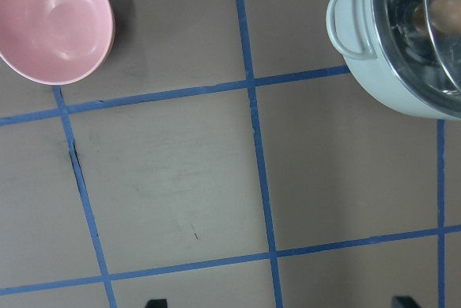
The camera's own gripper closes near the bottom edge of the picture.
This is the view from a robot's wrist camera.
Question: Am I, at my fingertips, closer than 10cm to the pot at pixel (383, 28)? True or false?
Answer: False

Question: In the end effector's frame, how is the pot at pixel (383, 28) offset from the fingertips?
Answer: Right: 10.8cm, up: 16.9cm, forward: 18.2cm

